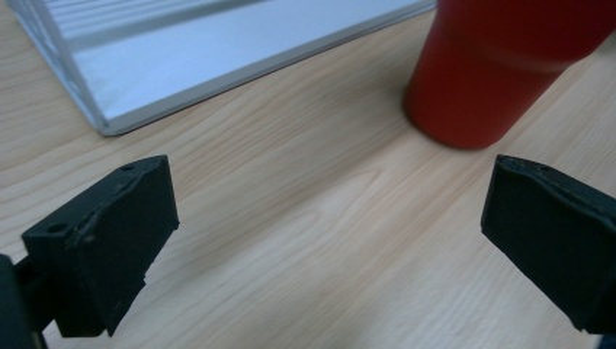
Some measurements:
The camera is separated from the red cup at 501,66 by 15.4 centimetres.
As the crow flies, the red cup at 501,66 to the spot at pixel 342,229 is 11.3 centimetres.
The distance from the camera to the spot at pixel 392,57 comes out to 26.1 centimetres.
